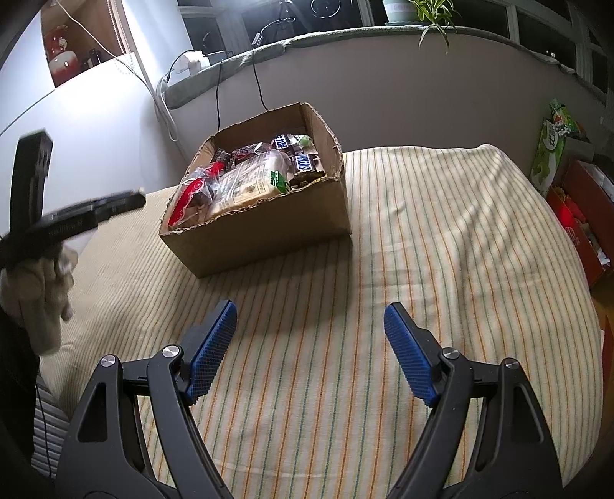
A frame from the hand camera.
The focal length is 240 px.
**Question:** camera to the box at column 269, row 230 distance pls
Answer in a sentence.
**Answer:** Relative to the camera, the box at column 269, row 230 sits at a depth of 17.9 centimeters.

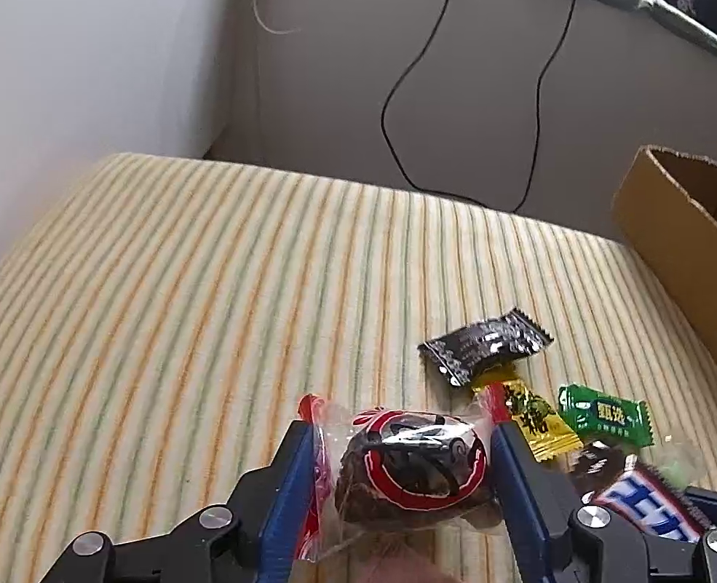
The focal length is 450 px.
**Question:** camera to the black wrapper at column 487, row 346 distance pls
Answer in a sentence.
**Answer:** Relative to the camera, the black wrapper at column 487, row 346 sits at a depth of 17.1 centimeters.

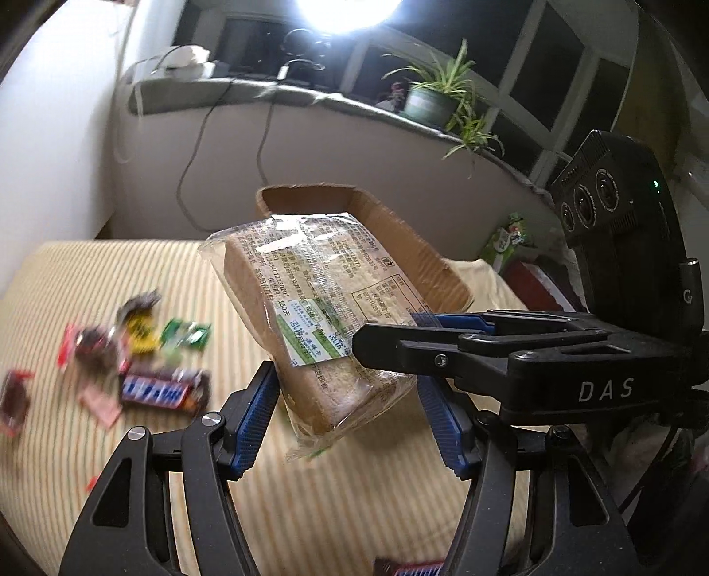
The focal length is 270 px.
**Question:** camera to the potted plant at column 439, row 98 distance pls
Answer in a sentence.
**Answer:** Relative to the camera, the potted plant at column 439, row 98 sits at a depth of 53.4 centimeters.

